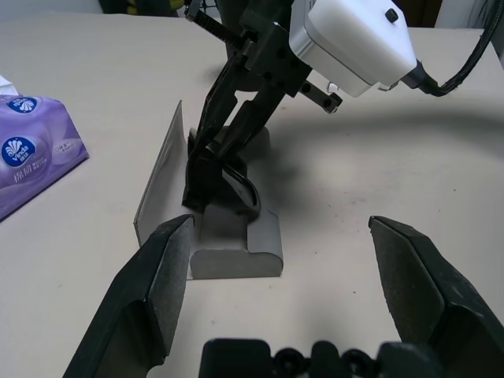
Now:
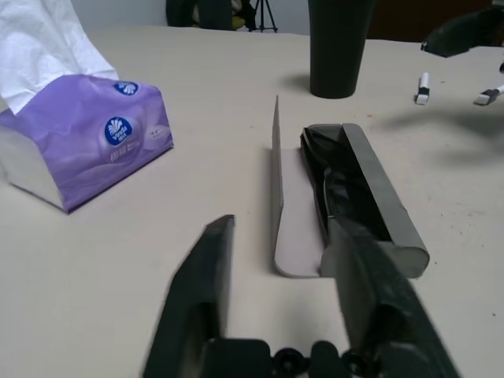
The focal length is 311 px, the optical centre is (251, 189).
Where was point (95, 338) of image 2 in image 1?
out of view
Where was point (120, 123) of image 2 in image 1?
[19, 143]
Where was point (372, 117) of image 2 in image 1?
[286, 110]
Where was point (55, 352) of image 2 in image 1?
out of view
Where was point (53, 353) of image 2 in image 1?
out of view
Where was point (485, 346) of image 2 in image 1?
[340, 322]
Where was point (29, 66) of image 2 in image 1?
out of view
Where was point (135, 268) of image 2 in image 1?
[39, 289]
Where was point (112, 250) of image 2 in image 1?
[18, 273]
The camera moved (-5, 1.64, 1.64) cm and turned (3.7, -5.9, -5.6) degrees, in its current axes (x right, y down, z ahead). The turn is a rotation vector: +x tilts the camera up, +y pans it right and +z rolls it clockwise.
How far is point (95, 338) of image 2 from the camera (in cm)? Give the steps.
In image 1: out of view, so can't triangulate
Depth: about 15.2 cm
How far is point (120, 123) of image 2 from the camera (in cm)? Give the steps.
In image 1: (19, 143)
Lens distortion: small
Without the rotation = (19, 143) rotated by (-3.7, 5.9, 5.6) degrees = (71, 146)
Shift in x = 71 - 120 = -49 px
Pixels from centre = 71 - 251 = -180 px
Depth = (focal length * move right - pixels from centre * move ahead) / shift = (311 * (-5) - (-180) * 1.64) / (-49) = (-1555 - (-295.2)) / (-49) = -1259.8 / (-49) = 25.7 cm
